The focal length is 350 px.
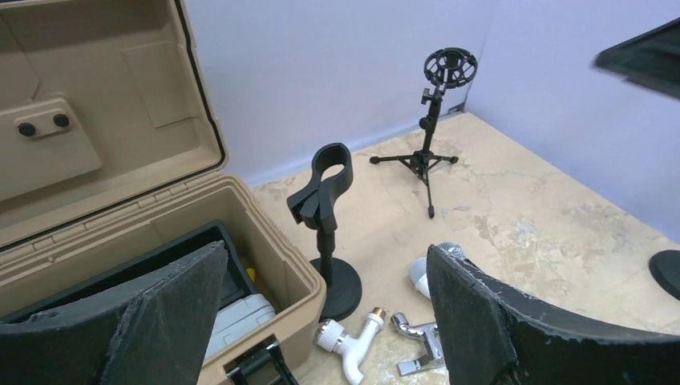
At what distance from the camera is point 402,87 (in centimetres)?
80.0

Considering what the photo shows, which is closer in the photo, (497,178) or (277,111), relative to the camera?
(277,111)

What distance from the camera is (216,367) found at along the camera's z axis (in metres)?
0.29

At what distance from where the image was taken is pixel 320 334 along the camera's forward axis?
18.28 inches

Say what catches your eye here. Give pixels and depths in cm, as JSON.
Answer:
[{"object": "tripod shock mount", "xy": [431, 125], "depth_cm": 63.5}, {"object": "empty round-base clip stand", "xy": [329, 217], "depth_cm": 35.6}]

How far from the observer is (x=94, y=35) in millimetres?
342

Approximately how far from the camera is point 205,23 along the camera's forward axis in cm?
49.7

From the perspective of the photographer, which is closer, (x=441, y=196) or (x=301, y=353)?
(x=301, y=353)

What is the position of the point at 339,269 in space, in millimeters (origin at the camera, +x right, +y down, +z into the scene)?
(-9, 118, 555)

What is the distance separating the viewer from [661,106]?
0.61 m

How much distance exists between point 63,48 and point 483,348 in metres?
0.44

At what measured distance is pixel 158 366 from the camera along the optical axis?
91 millimetres

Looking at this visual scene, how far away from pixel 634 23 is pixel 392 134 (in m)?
0.49

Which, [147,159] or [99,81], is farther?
[147,159]

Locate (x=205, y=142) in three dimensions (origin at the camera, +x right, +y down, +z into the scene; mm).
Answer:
(-188, -71, 462)

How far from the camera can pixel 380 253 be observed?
1.958 feet

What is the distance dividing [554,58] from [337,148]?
0.62 metres

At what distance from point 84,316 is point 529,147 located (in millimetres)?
945
